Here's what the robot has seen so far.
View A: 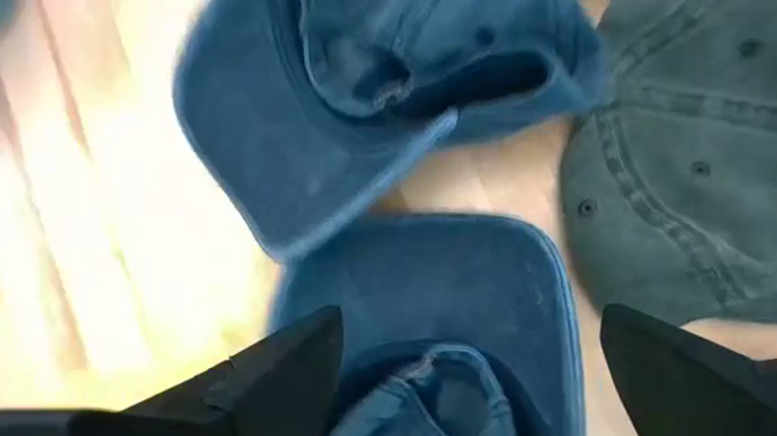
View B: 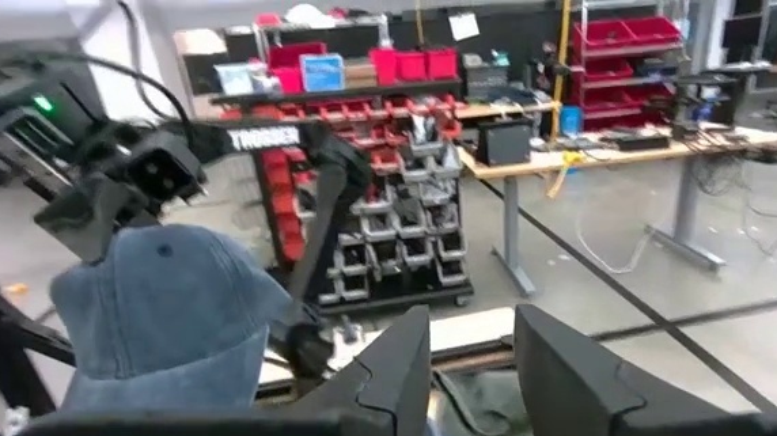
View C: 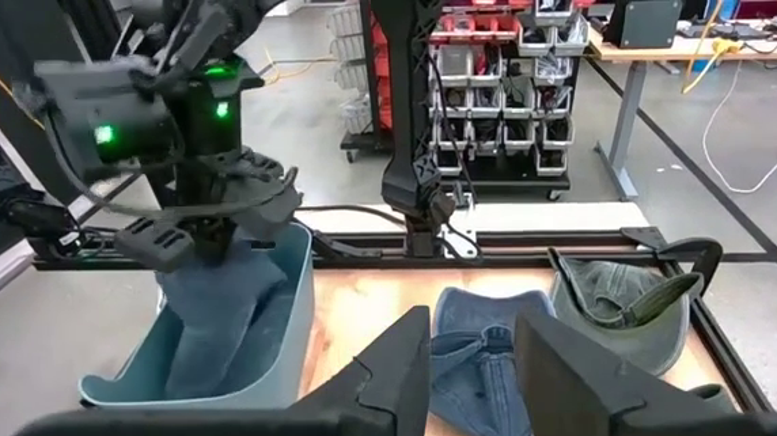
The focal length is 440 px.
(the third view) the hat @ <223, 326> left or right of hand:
left
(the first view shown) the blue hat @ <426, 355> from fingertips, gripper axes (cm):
left: 1.1 / down: 8.3 / forward: 10.7
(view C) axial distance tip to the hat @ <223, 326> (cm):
30.6
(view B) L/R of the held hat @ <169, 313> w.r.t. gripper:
left
